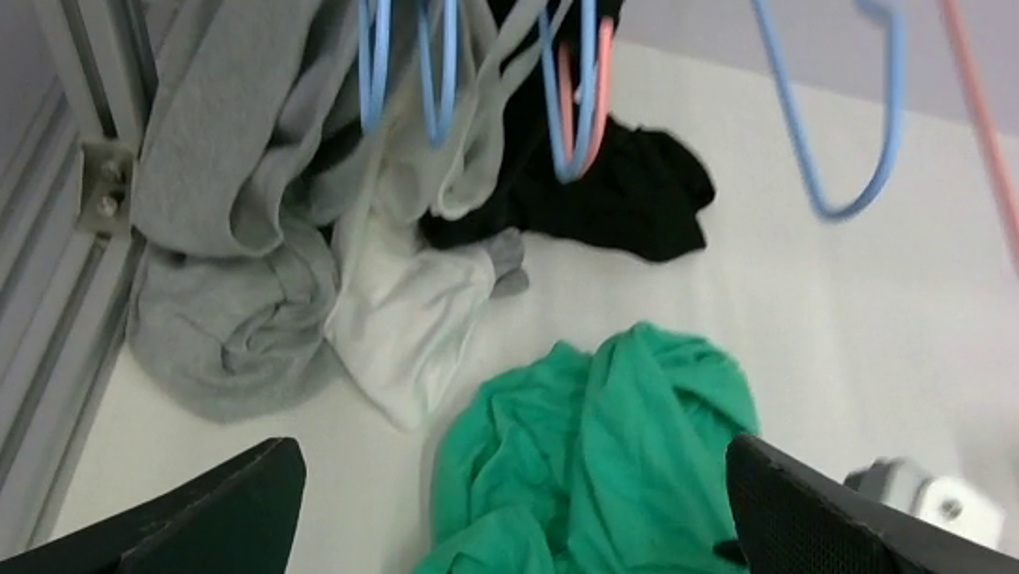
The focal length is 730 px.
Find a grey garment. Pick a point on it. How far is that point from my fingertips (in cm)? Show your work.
Where the fingertips would meet: at (507, 454), depth ≈ 14.9 cm
Grey garment: at (225, 331), depth ≈ 42.3 cm
Ahead = object depth - fingertip depth = 42.3 - 14.9 = 27.4 cm
Right of the fingertips ≈ -16.2 cm
Down from the fingertips ≈ -3.6 cm
Total distance = √(ahead² + right² + down²) = √(27.4² + (-16.2)² + (-3.6)²) = 32.0 cm
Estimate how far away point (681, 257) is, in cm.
59.9
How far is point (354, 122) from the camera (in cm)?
37.7
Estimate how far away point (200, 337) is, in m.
0.42
